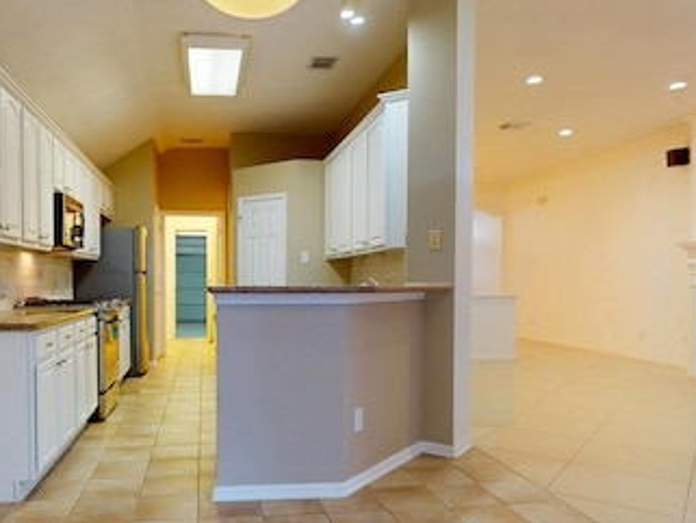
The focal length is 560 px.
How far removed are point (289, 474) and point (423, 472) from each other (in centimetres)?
88

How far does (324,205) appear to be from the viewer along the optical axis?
20.3 feet

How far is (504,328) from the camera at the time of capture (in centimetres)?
779

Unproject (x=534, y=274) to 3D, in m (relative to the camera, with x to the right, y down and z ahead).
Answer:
(3.15, 0.27, 10.35)

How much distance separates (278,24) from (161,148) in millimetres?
4094

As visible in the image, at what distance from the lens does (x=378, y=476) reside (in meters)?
3.16

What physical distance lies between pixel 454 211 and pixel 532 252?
728cm

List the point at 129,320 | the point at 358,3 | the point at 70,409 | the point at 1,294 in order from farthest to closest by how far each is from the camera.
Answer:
the point at 129,320
the point at 1,294
the point at 70,409
the point at 358,3

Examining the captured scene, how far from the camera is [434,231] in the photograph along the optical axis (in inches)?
145

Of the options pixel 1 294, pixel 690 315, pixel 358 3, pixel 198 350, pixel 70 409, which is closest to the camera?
pixel 358 3

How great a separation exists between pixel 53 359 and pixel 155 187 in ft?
15.2

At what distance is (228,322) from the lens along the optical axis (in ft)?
9.07

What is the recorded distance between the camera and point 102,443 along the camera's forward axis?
361 centimetres

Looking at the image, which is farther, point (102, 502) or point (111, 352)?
point (111, 352)

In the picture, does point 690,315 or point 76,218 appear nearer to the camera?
point 76,218

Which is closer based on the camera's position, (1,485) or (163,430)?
(1,485)

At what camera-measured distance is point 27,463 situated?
261cm

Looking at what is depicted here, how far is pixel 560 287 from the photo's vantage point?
968 centimetres

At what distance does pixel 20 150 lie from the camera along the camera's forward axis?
11.4ft

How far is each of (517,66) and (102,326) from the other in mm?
4241

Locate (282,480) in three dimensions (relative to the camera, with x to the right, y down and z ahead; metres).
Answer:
(-0.35, 1.14, 2.81)

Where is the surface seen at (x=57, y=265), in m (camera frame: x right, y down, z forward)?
(-3.10, 0.05, 5.57)

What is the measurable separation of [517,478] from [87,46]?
13.6 feet
